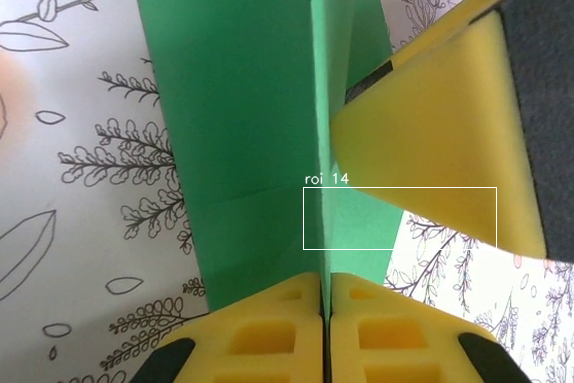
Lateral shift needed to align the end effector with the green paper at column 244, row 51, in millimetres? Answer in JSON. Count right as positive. {"right_mm": -22}
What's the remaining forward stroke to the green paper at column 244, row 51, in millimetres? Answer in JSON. {"answer_mm": 40}
